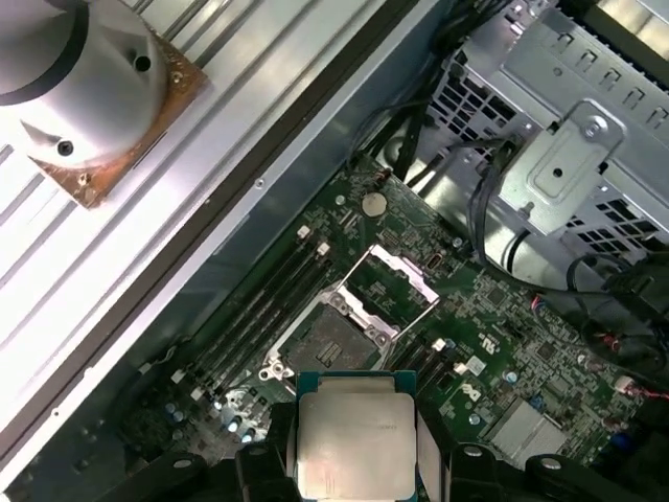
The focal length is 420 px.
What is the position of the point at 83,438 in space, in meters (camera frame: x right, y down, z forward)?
(-0.155, 0.114, 0.256)

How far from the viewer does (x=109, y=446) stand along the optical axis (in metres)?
0.274

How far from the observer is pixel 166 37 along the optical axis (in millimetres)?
376

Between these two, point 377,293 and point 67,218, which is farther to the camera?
point 67,218

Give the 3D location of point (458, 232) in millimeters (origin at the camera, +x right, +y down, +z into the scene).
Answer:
(102, -18, 336)

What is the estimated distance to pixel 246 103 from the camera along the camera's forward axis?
1.216 ft

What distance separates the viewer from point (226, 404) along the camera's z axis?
328 mm

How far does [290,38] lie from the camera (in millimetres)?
375

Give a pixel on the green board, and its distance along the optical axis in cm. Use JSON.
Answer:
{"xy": [491, 315], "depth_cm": 33.2}

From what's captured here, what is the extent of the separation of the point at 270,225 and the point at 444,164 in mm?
163

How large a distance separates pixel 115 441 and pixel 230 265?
146 mm

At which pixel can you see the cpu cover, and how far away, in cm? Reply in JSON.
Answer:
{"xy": [402, 280], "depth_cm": 33.5}

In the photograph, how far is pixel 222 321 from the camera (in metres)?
0.332

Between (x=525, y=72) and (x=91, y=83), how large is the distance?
0.295 meters

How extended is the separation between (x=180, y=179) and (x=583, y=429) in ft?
1.291

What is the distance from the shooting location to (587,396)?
326 millimetres

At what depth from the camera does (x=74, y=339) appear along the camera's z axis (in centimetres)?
35.8

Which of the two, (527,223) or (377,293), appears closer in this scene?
(527,223)

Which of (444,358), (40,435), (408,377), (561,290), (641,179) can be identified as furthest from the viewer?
(561,290)
